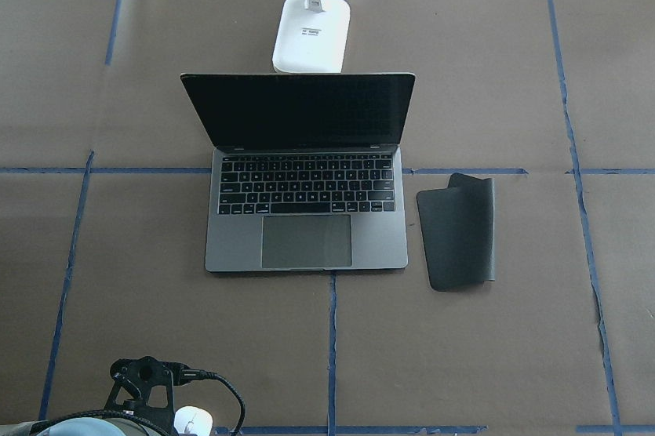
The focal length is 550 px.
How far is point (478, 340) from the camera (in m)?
0.800
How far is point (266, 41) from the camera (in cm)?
98.4
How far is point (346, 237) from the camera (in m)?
0.850
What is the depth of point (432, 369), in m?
0.787
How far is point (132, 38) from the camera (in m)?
0.980
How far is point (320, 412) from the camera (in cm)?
76.5
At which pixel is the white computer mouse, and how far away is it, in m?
(188, 420), 0.739 m
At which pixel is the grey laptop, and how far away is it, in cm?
(306, 174), 89.0 cm
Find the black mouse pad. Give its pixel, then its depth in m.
(458, 218), 0.862 m
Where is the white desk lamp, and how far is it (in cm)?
(311, 36), 96.9 cm
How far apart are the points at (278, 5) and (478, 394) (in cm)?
76.1
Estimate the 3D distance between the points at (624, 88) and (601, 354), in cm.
47.6
